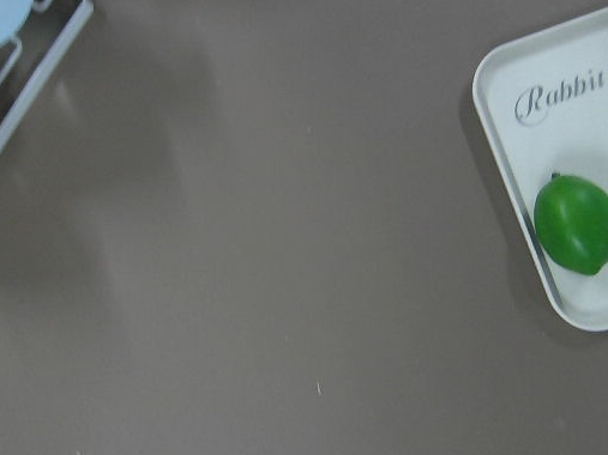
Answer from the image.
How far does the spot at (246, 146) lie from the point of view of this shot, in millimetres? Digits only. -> 432
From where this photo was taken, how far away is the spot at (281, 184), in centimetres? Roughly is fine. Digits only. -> 43
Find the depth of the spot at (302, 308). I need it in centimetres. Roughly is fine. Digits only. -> 42
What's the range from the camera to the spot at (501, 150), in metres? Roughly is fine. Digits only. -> 0.41
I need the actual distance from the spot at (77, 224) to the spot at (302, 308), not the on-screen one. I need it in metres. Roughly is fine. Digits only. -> 0.19
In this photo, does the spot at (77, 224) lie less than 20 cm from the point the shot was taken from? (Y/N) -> N.
